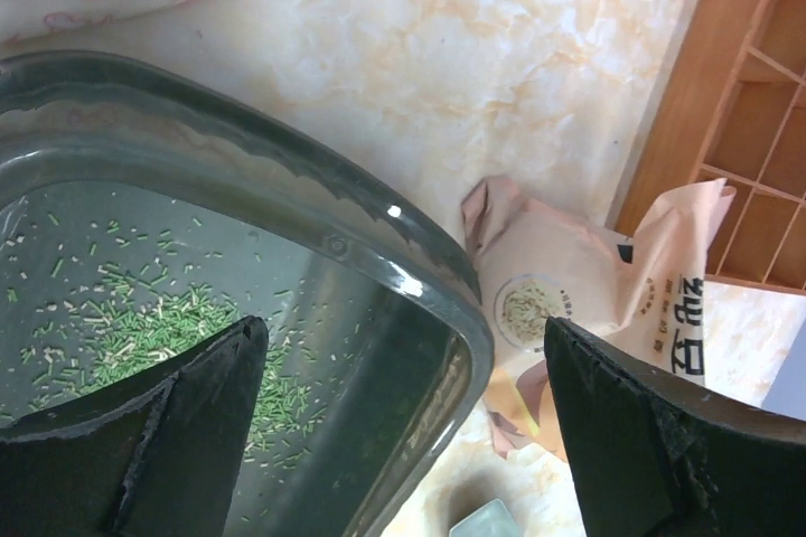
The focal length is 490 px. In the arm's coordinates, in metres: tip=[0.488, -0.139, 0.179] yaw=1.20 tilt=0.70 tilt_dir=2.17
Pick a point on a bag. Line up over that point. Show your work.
Bag: pixel (562, 269)
Where the gripper would land: (288, 227)
Error right in the image ≈ 0.156 m
Error up in the image ≈ -0.028 m
Image right, in the arm's axes = (cos(yaw), sin(yaw)) = (cos(1.20), sin(1.20)) = (0.362, 0.932)
Image up, in the arm's axes = (-sin(yaw), cos(yaw)) = (-0.932, 0.362)
Move = error right * image right + error up * image up = 0.156 * (0.362, 0.932) + (-0.028) * (-0.932, 0.362) = (0.083, 0.135) m
New position = tip + move = (0.488, -0.139) + (0.083, 0.135) = (0.571, -0.004) m
Length of the move = sqrt(0.083^2 + 0.135^2) = 0.158 m
Lined up before moving (within 0.02 m)? 0.158 >= 0.02, so no
